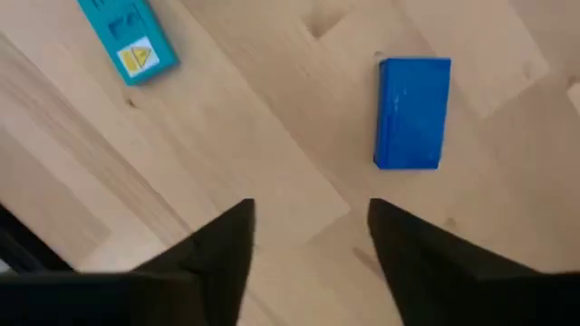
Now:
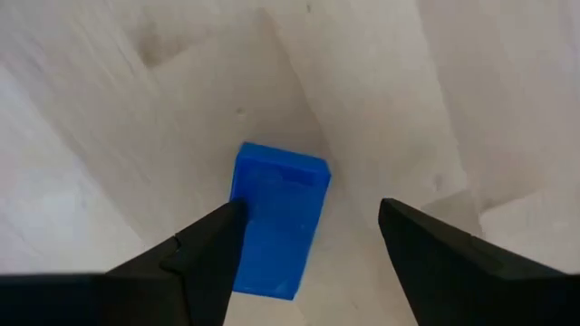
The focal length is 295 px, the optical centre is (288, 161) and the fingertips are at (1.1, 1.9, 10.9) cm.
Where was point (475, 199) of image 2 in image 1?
[561, 78]
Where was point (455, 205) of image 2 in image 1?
[544, 85]
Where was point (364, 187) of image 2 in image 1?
[472, 85]
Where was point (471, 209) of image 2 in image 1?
[559, 86]
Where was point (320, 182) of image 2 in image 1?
[445, 66]
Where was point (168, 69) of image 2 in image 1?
[328, 36]
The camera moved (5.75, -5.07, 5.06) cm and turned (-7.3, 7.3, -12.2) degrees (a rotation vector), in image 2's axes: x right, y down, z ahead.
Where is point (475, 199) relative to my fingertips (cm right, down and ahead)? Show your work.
Match in image 1: (561, 78)
Lens distortion: small
Without the rotation = (561, 78) rotated by (7.3, -7.3, 12.2) degrees = (519, 100)
Parallax in y = 100 − 199 = -99 px
Pixels from centre = 100 − 161 = -61 px
Depth = (focal length × move down − pixels from centre × move ahead) ÷ parallax = (295 × (-5.07) − (-61) × 5.06) ÷ (-99) = (-1495.65 − (-308.66)) ÷ (-99) = -1186.99 ÷ (-99) = 12.0 cm
Right of the camera = (x − centre x) × depth ÷ focal length = (475 − 288) × 12.0 ÷ 295 = 7.6 cm
Down from the camera = (y − centre y) × depth ÷ focal length = (199 − 161) × 12.0 ÷ 295 = 1.5 cm
From the fingertips = (right, down, depth) − fingertips = (7.6, 1.5, 12.0) − (1.1, 1.9, 10.9) = (6.5, -0.4, 1.1) cm
Would the fingertips close on that exact spot? no
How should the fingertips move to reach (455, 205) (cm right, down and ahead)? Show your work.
Match in image 1: (544, 85)
Lens distortion: small
Without the rotation = (544, 85) rotated by (7.3, -7.3, 12.2) degrees = (503, 102)
Parallax in y = 102 − 205 = -103 px
Pixels from centre = 102 − 161 = -59 px
Depth = (focal length × move down − pixels from centre × move ahead) ÷ parallax = (295 × (-5.07) − (-59) × 5.06) ÷ (-103) = (-1495.65 − (-298.54)) ÷ (-103) = -1197.11 ÷ (-103) = 11.6 cm
Right of the camera = (x − centre x) × depth ÷ focal length = (455 − 288) × 11.6 ÷ 295 = 6.6 cm
Down from the camera = (y − centre y) × depth ÷ focal length = (205 − 161) × 11.6 ÷ 295 = 1.7 cm
From the fingertips = (right, down, depth) − fingertips = (6.6, 1.7, 11.6) − (1.1, 1.9, 10.9) = (5.5, -0.2, 0.7) cm
Would the fingertips close on that exact spot? no
